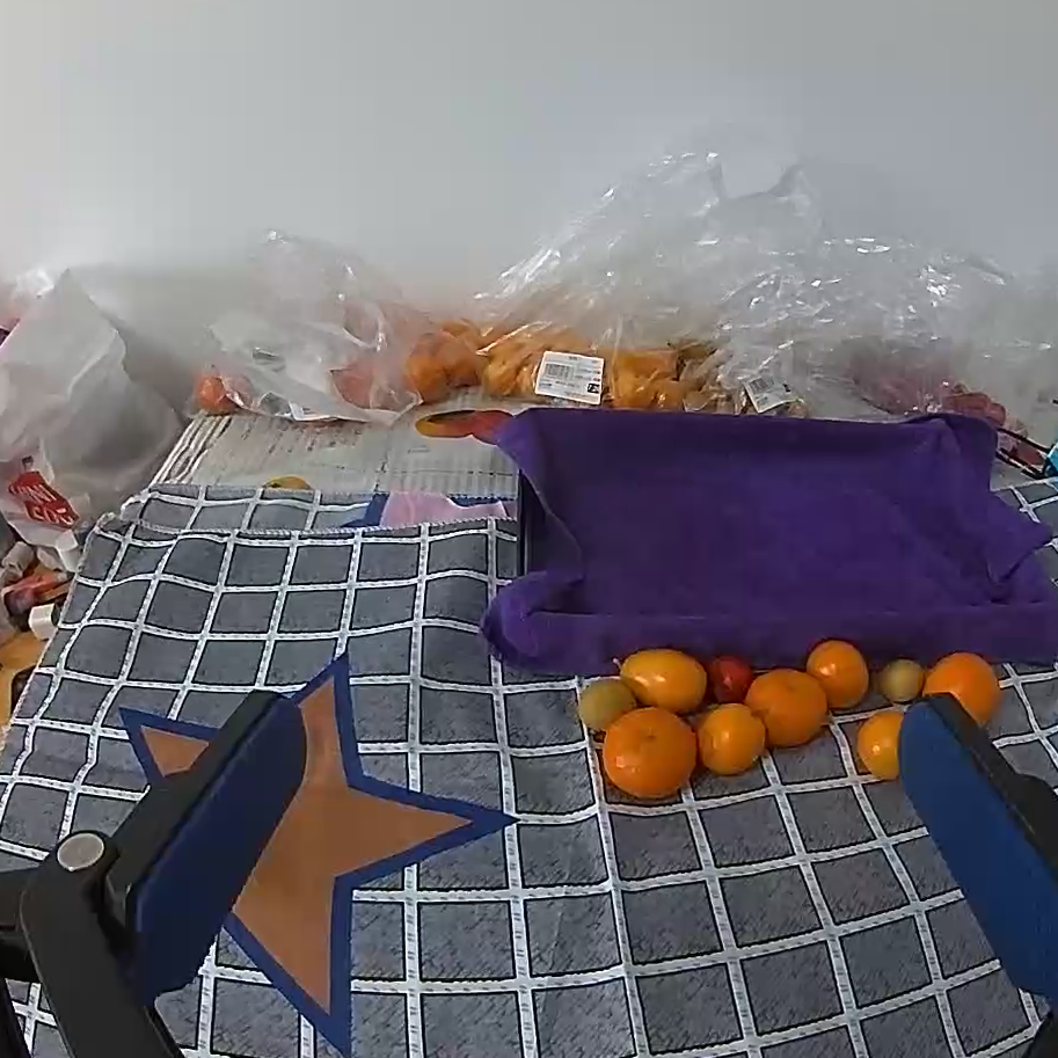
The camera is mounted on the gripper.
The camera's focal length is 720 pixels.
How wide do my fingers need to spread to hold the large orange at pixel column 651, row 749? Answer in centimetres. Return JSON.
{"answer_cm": 4.1}
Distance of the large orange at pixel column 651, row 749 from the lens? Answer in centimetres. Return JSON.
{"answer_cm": 29.0}
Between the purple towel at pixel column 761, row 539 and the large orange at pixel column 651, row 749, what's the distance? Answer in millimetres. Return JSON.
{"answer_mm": 195}
